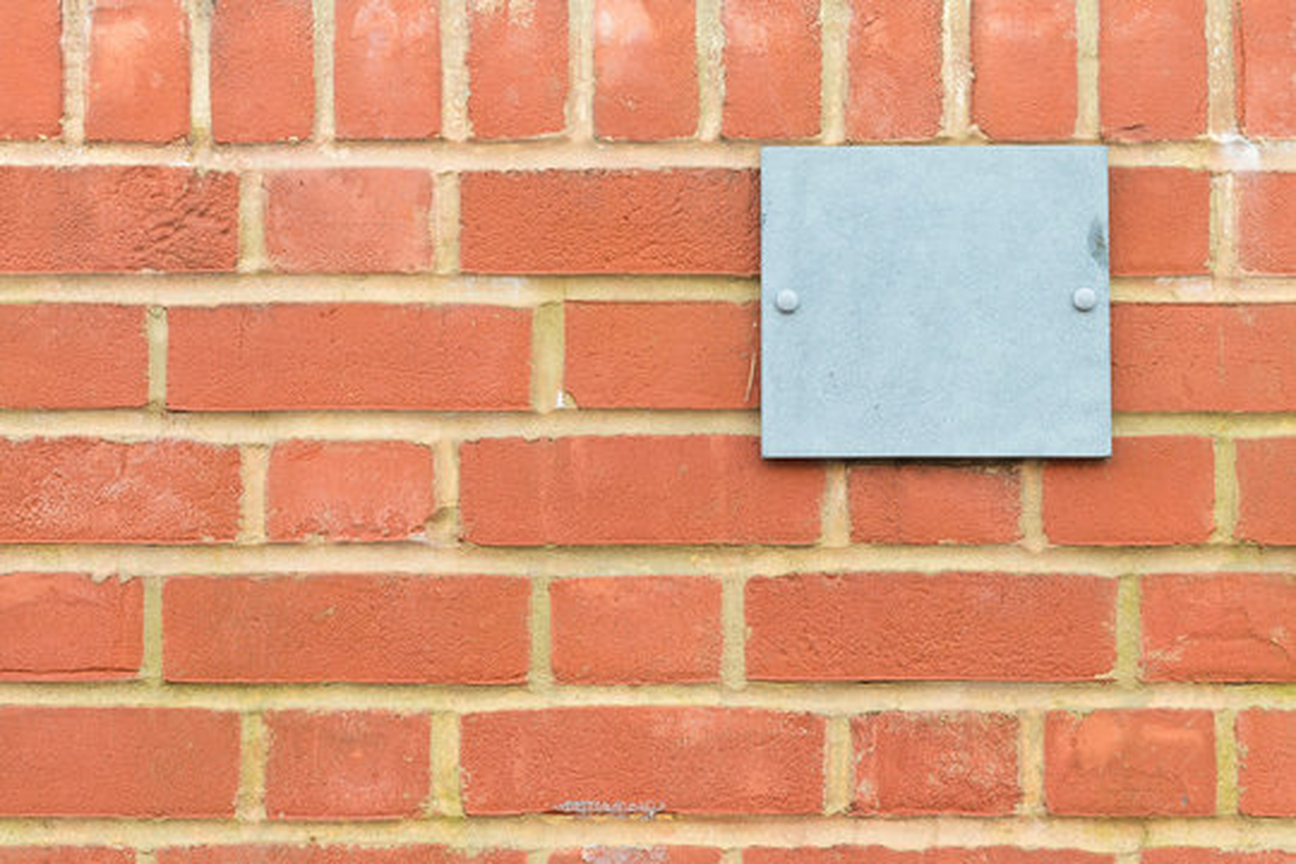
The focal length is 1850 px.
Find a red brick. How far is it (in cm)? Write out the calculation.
Location: (930, 627)
Endpoints: (752, 627), (1112, 627)
Size in the image = 1112 - 752 = 360 px
Physical size ≈ 21.3 cm
Distance = focal length * physical size / size in the image = 1850 * 21.3 / 360 = 109.5 cm
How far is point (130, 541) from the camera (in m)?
1.099
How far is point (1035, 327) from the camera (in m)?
1.085
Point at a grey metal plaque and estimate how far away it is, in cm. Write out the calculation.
Location: (934, 301)
Endpoints: (762, 296), (1107, 308)
Size in the image = sqrt((1107 - 762)^2 + (308 - 296)^2) = 345 px
Physical size ≈ 20.3 cm
Distance = focal length * physical size / size in the image = 1850 * 20.3 / 345 = 108.9 cm
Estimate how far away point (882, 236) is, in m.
1.087
